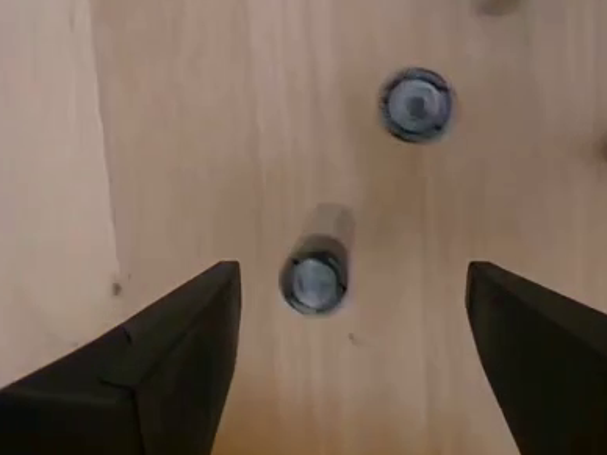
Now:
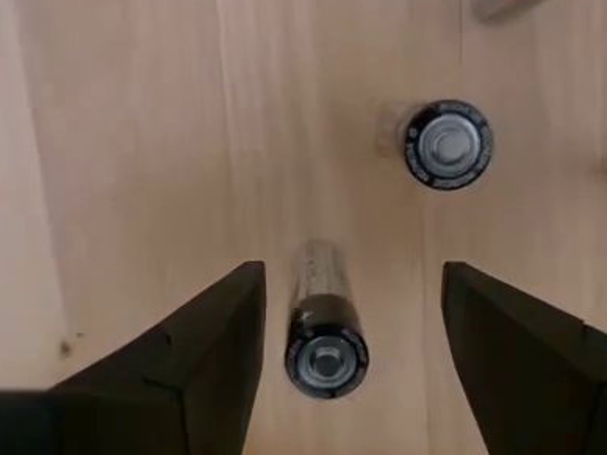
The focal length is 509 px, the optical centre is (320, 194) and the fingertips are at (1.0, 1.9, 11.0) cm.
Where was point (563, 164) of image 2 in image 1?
[557, 141]
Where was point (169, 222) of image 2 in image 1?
[205, 186]
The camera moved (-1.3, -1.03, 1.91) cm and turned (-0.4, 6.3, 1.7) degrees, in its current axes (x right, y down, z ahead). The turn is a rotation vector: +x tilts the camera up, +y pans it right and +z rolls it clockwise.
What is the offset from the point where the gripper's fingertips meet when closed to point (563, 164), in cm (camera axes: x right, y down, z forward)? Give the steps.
In image 1: (557, 141)
Lens distortion: small
With the camera's turn undone = (557, 141) rotated by (0.4, -6.3, -1.7) degrees = (491, 134)
Shift in x = 491 - 563 = -72 px
Pixels from centre = 491 - 320 = 171 px
Depth = (focal length × move right - pixels from centre × move ahead) / shift = (509 × (-1.3) - 171 × 1.91) / (-72) = (-661.7 - 326.61) / (-72) = -988.31 / (-72) = 13.7 cm
Right of the camera = (x - centre x) × depth / focal length = (563 - 320) × 13.7 / 509 = 6.5 cm
Down from the camera = (y - centre y) × depth / focal length = (164 - 194) × 13.7 / 509 = -0.8 cm
From the fingertips = (right, down, depth) - fingertips = (6.5, -0.8, 13.7) - (1.0, 1.9, 11.0) = (5.5, -2.7, 2.7) cm
Would the fingertips close on that exact spot? no
